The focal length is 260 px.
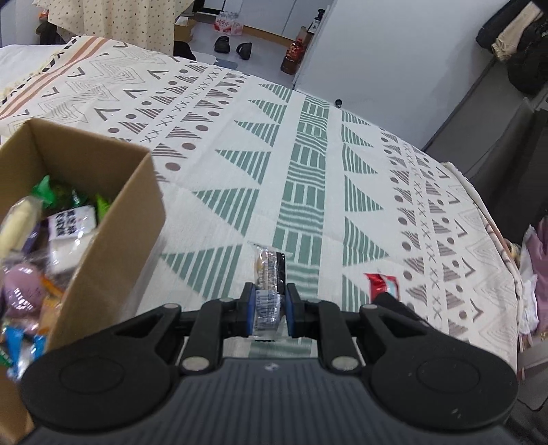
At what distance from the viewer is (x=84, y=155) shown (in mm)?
157

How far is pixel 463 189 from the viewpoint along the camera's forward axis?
48.7cm

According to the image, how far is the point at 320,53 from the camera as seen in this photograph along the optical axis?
115.5 cm

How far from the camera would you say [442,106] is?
3.823ft

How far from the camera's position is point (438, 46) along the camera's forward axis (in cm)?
88.1

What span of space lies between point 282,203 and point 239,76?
1.082 ft

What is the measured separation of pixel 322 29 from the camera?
1.03 metres

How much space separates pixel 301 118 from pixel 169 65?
31.0cm

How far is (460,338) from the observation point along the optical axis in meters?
0.26

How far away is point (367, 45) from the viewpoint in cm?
103.5

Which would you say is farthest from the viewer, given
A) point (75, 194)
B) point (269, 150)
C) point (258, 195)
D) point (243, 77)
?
point (243, 77)

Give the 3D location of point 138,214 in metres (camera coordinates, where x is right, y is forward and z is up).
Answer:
(-0.086, 0.151, 0.009)

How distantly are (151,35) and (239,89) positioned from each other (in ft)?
1.66

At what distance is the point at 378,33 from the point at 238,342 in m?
1.48

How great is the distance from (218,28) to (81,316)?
2596 mm

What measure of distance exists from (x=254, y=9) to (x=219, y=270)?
2.70 meters

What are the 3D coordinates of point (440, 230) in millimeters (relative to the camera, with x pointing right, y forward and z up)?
(302, 380, -4)

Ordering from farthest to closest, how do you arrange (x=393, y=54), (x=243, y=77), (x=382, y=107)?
(x=382, y=107) → (x=393, y=54) → (x=243, y=77)

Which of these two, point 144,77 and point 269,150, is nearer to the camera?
point 269,150

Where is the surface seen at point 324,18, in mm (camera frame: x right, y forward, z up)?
(311, 1076, 1211)

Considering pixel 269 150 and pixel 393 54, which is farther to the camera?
pixel 393 54

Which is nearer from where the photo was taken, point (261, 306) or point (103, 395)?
point (103, 395)

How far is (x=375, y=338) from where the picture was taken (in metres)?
0.07
